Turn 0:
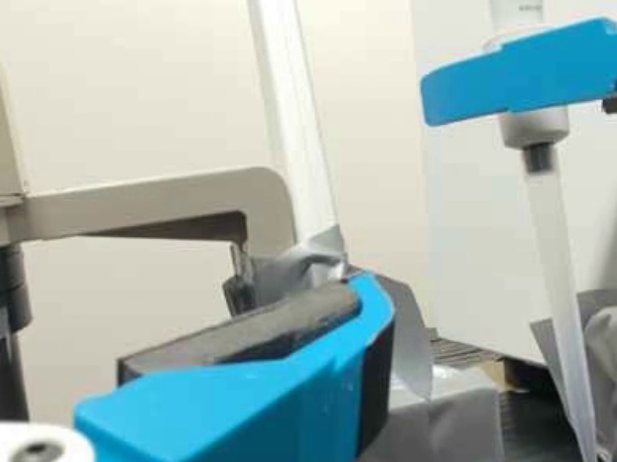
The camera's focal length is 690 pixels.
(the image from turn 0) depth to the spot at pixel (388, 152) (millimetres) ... 1217
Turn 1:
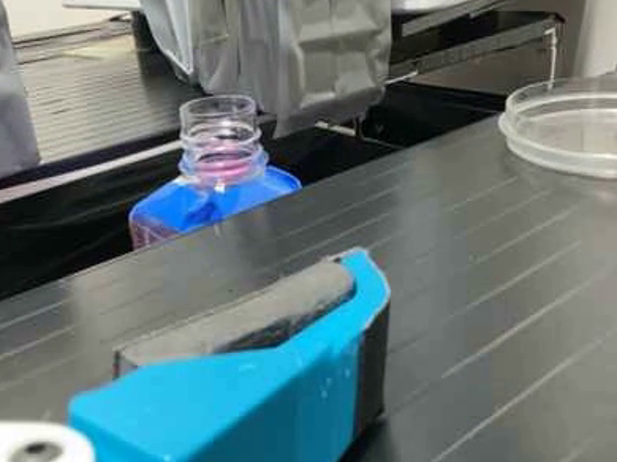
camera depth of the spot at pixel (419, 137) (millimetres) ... 830
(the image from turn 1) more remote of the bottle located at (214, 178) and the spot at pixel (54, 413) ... bottle located at (214, 178)
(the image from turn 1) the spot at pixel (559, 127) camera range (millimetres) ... 344
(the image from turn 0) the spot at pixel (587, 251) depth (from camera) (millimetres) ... 570
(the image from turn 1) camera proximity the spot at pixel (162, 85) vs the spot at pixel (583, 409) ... spot at pixel (583, 409)
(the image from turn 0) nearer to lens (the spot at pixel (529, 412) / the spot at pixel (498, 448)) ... spot at pixel (498, 448)
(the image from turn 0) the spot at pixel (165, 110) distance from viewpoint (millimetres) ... 1115
